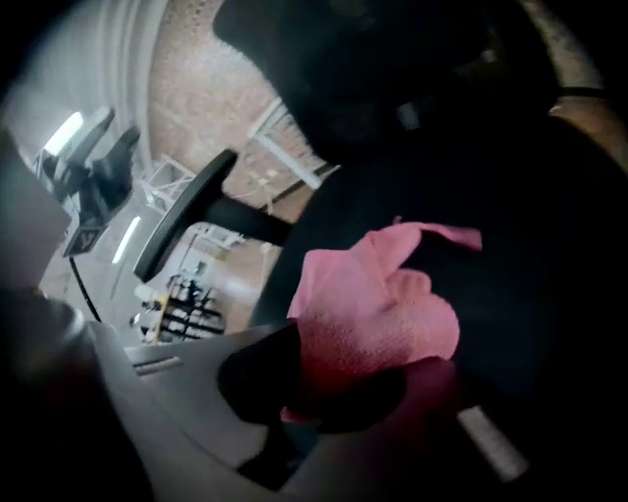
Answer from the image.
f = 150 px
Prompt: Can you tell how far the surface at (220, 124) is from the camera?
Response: 112.3 cm

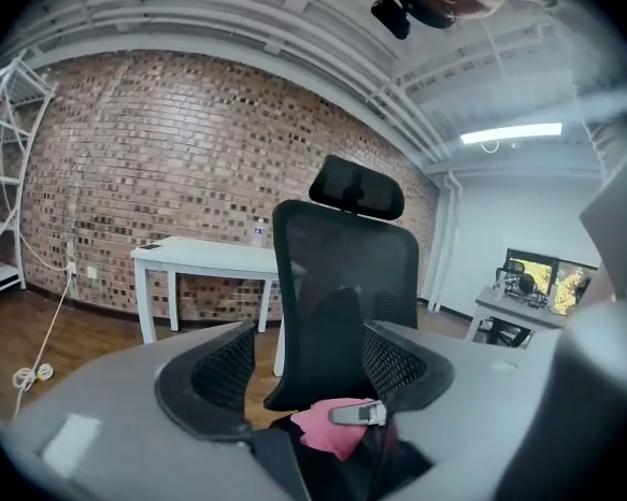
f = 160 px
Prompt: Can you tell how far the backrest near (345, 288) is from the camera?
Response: 41.0 cm

